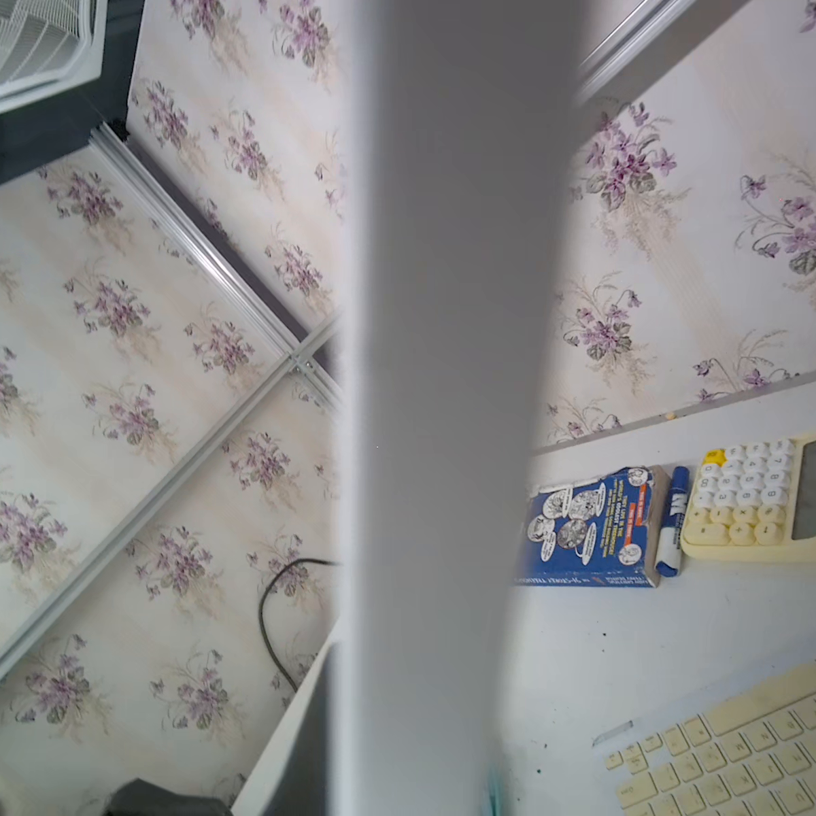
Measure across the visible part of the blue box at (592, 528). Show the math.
Physical size ≈ 11.7 cm
Edge pixels: (592, 585), (593, 480)
Size in the image = √((593 − 592)² + (585 − 480)²) = 105 px
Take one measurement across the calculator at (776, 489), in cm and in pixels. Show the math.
Physical size ≈ 11.1 cm
Edge pixels: (776, 440), (776, 561)
Size in the image = 561 − 440 = 121 px
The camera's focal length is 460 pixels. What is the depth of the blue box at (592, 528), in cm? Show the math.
Distance = focal length × physical size / size in the image = 460 × 11.7 / 105 = 51.3 cm
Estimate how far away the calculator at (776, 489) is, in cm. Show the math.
Distance = focal length × physical size / size in the image = 460 × 11.1 / 121 = 42.2 cm
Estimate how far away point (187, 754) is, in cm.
72.3
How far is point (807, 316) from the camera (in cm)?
50.5
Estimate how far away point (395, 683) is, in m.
0.064
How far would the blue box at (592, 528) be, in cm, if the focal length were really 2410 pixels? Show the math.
Distance = focal length × physical size / size in the image = 2410 × 11.7 / 105 = 268.5 cm
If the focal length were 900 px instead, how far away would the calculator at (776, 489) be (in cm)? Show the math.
Distance = focal length × physical size / size in the image = 900 × 11.1 / 121 = 82.6 cm
